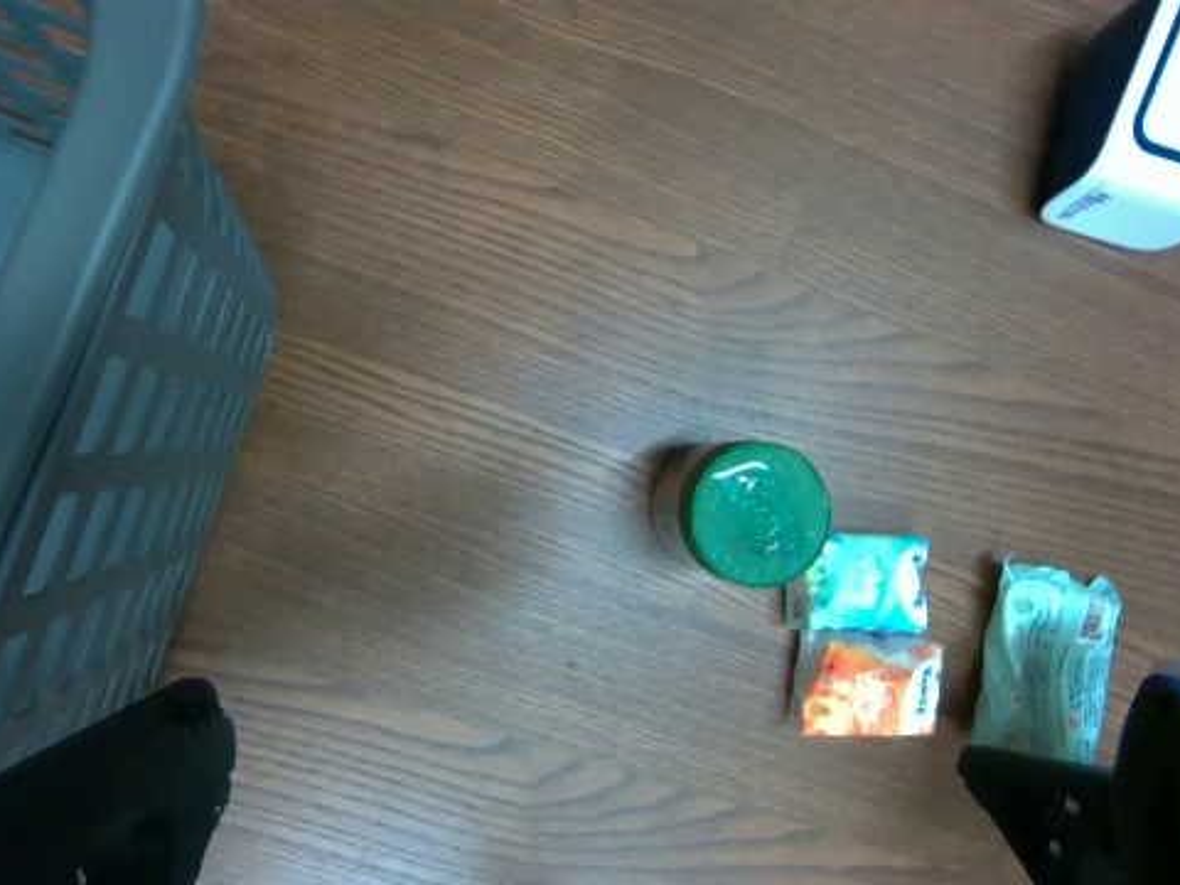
> Quick one: is the packet near (866, 687) closer to the lens than the grey plastic basket near (52, 286), or farther?
farther
> Quick one: the packet near (866, 687) narrower than 0.07 m?
yep
> Along the horizontal axis of the image, is the grey plastic basket near (52, 286) left or right of the packet near (866, 687)?
left
> As seen in the frame, should the packet near (866, 687) be carried up or down to reach the grey plastic basket near (52, 286)?
up
